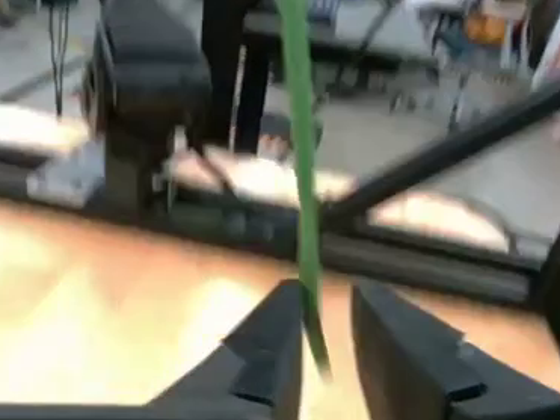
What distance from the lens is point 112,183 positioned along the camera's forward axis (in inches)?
15.49

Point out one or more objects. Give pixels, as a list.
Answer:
- thin stem (299, 174)

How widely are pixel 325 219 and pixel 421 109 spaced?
343.3cm

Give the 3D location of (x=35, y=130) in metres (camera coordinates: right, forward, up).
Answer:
(-0.254, 0.506, 0.082)

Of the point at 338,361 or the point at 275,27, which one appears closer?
the point at 338,361

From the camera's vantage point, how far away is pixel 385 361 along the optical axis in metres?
0.078

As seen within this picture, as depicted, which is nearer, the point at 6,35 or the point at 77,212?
the point at 77,212

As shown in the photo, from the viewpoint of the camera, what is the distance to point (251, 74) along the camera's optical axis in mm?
1404

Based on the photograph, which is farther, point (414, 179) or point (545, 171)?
point (545, 171)

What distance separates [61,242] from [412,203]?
341mm

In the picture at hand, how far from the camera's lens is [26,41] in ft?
11.441

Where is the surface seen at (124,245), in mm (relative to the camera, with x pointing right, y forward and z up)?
(-125, 391, -29)

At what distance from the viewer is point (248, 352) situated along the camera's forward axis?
0.229 feet

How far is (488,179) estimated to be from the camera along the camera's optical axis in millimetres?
2736

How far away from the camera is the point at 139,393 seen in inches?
10.94

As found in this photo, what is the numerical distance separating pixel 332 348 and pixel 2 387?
202 mm

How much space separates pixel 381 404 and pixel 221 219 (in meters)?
0.336

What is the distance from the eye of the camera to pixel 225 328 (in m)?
0.332
